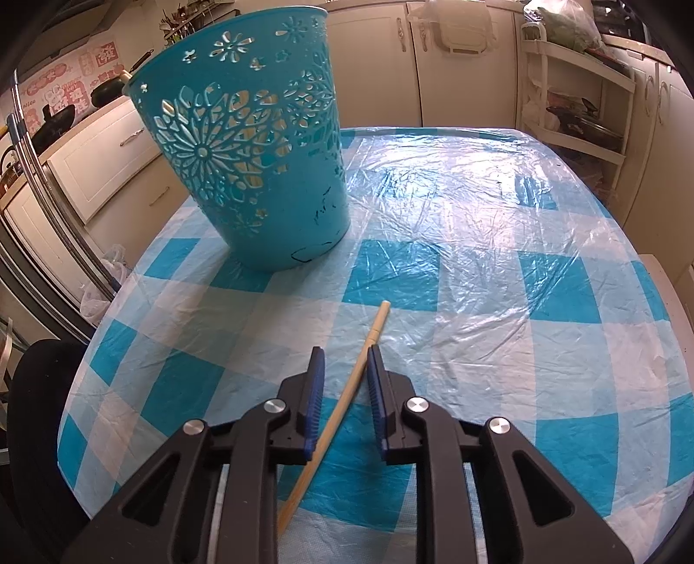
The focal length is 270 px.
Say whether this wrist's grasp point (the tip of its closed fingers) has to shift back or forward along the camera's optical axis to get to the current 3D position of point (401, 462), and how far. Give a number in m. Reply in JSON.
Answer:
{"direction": "back", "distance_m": 0.062}

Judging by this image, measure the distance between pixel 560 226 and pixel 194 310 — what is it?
0.954 feet

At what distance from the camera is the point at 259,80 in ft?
0.282

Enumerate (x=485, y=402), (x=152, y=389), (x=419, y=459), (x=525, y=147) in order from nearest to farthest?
(x=419, y=459) < (x=485, y=402) < (x=152, y=389) < (x=525, y=147)

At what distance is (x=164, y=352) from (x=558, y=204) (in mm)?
340

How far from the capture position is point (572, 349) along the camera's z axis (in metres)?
0.103

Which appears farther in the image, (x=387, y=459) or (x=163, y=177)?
(x=163, y=177)

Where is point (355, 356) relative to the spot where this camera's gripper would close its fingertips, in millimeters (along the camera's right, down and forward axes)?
(3, -3, 3)

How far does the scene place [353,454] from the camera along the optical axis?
10.1 cm

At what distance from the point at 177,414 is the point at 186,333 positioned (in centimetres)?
6.0

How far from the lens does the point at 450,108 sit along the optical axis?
752 mm

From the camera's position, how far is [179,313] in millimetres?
177

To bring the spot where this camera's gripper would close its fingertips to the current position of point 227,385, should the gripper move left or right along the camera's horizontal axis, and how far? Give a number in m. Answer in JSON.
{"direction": "left", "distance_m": 0.068}

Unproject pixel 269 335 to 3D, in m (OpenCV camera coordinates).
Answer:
(-0.045, 0.026, 0.149)

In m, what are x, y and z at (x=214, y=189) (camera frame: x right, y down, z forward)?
(-0.072, -0.055, 0.125)

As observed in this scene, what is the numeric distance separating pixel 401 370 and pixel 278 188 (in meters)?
0.114

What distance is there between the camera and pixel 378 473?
3.66 inches

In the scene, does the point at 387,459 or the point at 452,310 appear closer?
the point at 387,459

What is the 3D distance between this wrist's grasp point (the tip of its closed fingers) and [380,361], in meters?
0.026

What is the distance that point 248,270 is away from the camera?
190 mm

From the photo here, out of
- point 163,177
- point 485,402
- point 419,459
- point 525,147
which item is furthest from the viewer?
point 163,177

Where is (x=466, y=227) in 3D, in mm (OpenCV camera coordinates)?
(86, -45, 177)

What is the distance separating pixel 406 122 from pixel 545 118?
536 mm

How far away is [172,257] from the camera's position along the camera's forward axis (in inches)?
8.95

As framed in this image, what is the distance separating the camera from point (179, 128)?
9.2cm

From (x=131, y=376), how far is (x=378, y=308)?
0.188m
